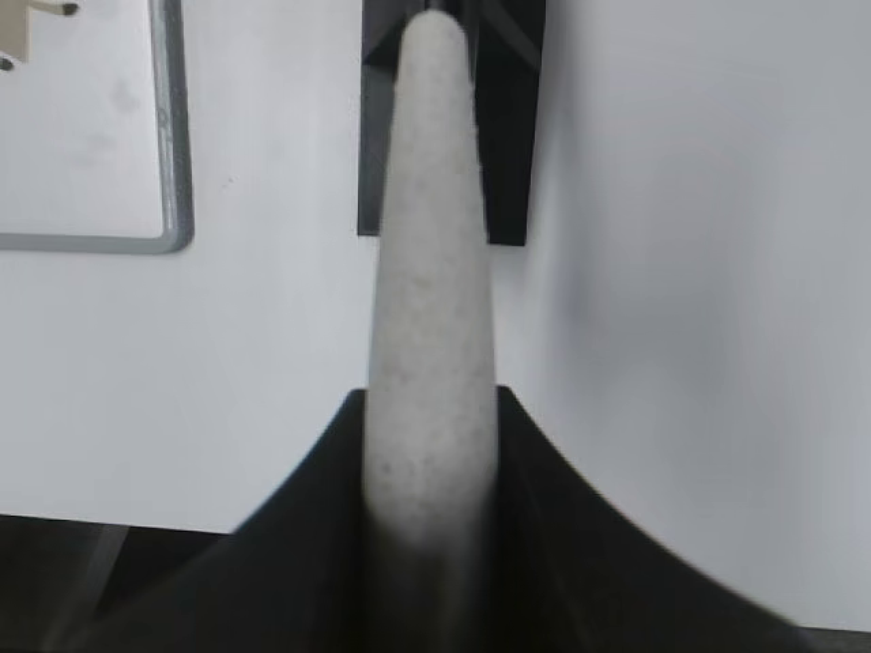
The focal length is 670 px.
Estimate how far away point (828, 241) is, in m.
0.31
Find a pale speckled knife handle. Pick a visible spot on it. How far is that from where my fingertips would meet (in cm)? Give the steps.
Where the fingertips would meet: pixel (432, 441), depth ≈ 12.1 cm
Pale speckled knife handle: pixel (430, 404), depth ≈ 8.8 cm
Ahead = object depth - fingertip depth = 8.8 - 12.1 = -3.3 cm
Right of the fingertips ≈ 0.0 cm
Down from the fingertips ≈ -1.2 cm
Total distance = √(ahead² + right² + down²) = √((-3.3)² + 0.0² + (-1.2)²) = 3.5 cm
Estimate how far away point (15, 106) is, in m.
0.30
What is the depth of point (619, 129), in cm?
30.2
